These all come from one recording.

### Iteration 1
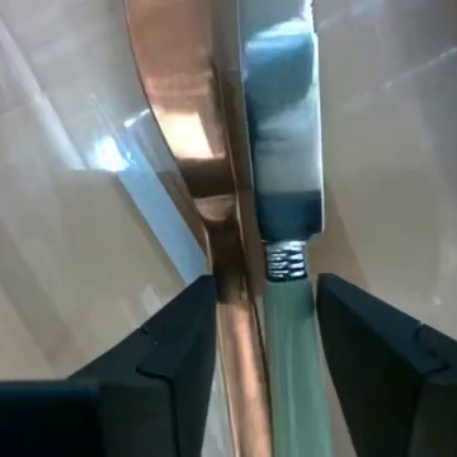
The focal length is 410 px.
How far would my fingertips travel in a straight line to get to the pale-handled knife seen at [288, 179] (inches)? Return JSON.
{"estimate_in": 1.2}

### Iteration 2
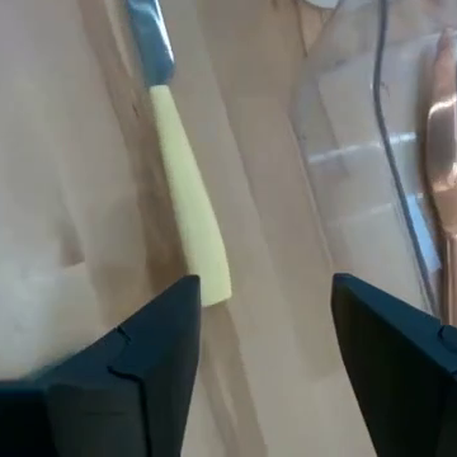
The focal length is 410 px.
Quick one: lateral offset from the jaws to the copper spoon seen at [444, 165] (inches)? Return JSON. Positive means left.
{"left_in": -4.3}

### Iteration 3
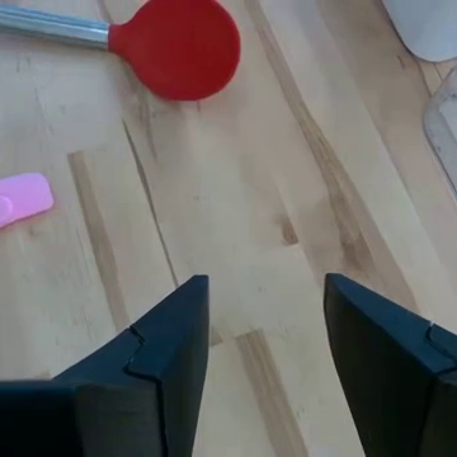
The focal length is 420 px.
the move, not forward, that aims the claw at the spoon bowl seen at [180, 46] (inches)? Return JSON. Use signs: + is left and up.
{"left_in": 1.9, "up_in": 2.8}
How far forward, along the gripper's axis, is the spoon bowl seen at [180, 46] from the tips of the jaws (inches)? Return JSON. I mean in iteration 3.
{"estimate_in": 8.1}

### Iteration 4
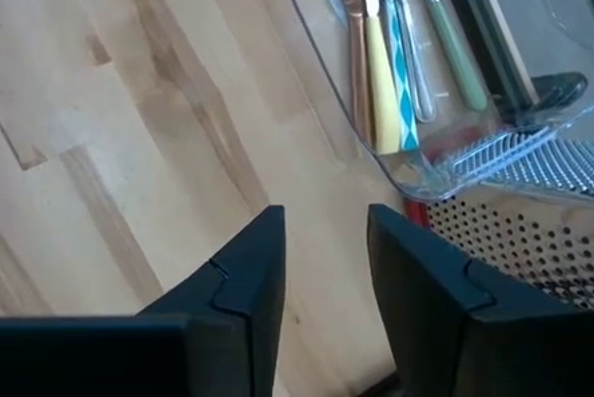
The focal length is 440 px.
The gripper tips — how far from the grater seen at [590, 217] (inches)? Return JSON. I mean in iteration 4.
{"estimate_in": 6.4}
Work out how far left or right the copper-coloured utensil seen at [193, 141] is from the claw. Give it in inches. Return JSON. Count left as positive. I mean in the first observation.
{"left_in": 0.8}
